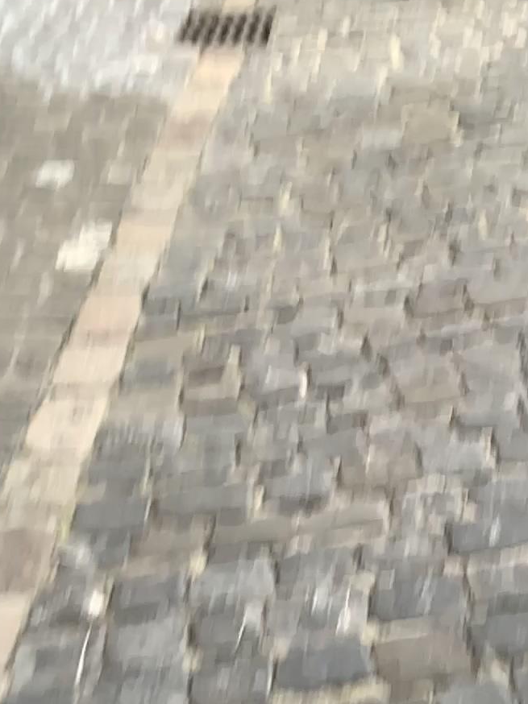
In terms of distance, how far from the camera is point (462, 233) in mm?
3365

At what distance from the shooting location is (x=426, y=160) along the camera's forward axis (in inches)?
151

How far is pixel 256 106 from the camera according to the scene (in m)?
4.42

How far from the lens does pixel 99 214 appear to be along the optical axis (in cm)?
370

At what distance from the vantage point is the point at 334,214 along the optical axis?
3.58 meters

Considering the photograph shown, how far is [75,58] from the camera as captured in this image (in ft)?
16.4
